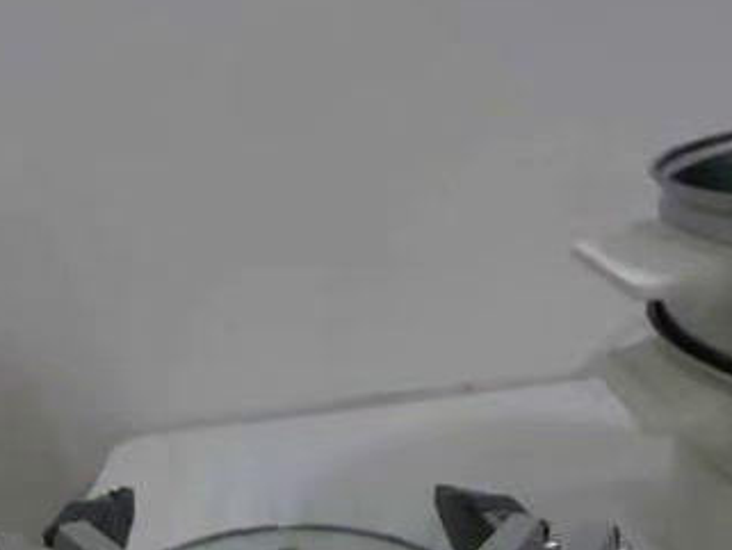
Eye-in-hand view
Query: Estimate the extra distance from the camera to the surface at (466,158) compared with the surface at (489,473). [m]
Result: Approx. 0.092 metres.
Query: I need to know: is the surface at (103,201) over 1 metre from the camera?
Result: No.
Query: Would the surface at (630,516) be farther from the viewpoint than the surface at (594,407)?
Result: No.
